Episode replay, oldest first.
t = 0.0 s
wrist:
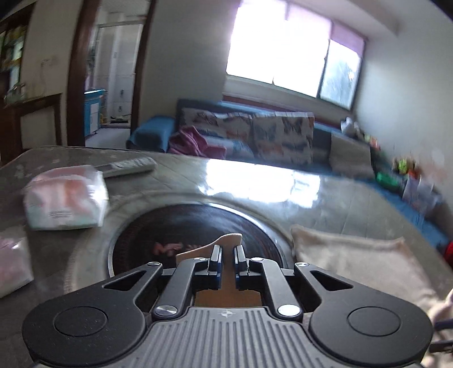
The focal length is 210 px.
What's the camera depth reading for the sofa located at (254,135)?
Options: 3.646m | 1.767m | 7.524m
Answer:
1.767m
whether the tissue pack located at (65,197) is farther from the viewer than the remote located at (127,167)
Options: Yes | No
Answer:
No
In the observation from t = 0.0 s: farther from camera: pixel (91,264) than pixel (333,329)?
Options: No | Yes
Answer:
Yes
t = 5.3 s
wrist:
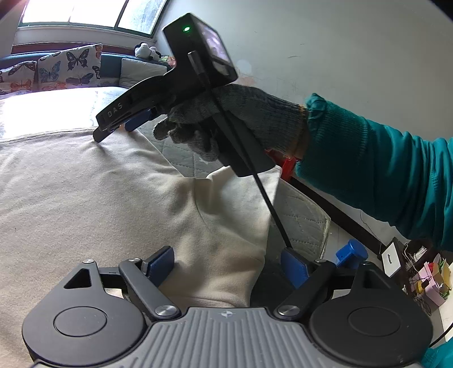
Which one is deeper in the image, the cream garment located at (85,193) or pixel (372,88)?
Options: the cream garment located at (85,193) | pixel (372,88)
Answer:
pixel (372,88)
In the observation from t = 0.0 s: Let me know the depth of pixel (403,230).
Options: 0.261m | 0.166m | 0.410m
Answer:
0.410m
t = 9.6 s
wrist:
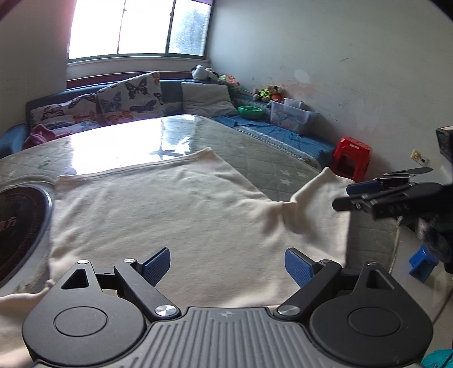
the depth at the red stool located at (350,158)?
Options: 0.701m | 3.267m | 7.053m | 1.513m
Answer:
1.513m
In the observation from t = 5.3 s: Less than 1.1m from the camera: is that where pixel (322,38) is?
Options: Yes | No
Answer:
No
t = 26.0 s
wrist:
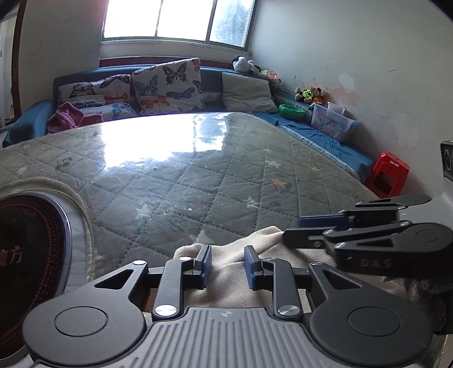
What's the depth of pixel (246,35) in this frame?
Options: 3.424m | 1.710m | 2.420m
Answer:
2.420m
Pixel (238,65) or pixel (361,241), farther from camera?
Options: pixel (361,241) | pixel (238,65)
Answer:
pixel (238,65)
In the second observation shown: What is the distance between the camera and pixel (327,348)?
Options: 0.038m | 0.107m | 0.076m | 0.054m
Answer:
0.038m
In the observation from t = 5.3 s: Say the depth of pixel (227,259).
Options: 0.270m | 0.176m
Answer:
0.176m
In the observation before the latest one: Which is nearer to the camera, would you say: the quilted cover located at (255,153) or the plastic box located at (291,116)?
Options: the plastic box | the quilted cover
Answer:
the quilted cover
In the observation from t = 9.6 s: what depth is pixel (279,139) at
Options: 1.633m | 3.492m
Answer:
1.633m
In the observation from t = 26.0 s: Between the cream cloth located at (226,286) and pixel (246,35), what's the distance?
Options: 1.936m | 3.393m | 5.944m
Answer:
3.393m
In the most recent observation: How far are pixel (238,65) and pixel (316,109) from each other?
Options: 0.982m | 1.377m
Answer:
0.982m
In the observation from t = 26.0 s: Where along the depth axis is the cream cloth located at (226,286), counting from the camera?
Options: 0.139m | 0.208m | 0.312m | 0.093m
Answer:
0.139m
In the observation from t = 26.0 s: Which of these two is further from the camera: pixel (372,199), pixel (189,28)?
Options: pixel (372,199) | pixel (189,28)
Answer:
pixel (189,28)
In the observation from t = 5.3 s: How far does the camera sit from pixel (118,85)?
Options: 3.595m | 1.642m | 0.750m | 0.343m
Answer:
1.642m
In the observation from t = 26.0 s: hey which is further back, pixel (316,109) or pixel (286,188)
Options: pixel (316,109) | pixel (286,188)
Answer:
pixel (316,109)
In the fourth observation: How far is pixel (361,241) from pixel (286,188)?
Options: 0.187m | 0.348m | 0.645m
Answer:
0.187m
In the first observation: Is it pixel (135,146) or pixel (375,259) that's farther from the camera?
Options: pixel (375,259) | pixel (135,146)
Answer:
pixel (135,146)
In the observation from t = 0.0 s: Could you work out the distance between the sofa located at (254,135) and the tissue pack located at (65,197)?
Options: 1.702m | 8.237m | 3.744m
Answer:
1.702m
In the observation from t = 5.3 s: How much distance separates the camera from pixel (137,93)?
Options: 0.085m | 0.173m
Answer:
0.173m
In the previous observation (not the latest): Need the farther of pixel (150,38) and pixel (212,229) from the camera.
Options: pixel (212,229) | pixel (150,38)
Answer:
pixel (150,38)
